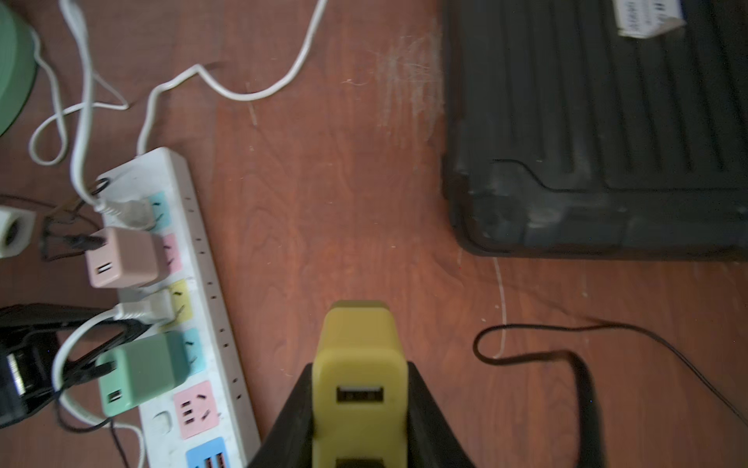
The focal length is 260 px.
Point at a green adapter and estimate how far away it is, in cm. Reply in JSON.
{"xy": [152, 367], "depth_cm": 19.2}
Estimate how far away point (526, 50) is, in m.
0.198
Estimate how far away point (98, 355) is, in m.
0.193
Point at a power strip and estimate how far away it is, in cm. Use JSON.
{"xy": [198, 420], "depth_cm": 21.3}
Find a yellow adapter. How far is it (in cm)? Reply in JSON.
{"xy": [359, 367], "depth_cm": 7.0}
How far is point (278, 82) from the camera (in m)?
0.285
